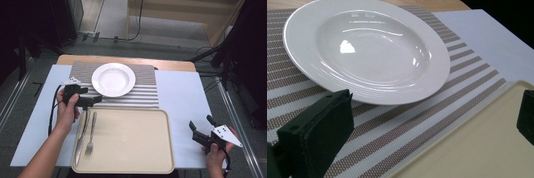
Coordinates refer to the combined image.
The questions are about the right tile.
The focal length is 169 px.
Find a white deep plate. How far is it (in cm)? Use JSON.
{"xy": [365, 46], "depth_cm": 25.4}
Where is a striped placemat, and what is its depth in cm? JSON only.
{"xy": [426, 116], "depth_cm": 22.1}
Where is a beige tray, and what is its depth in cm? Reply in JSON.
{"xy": [484, 151], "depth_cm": 21.3}
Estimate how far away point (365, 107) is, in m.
0.199
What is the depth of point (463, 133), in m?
0.219
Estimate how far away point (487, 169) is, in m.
0.199
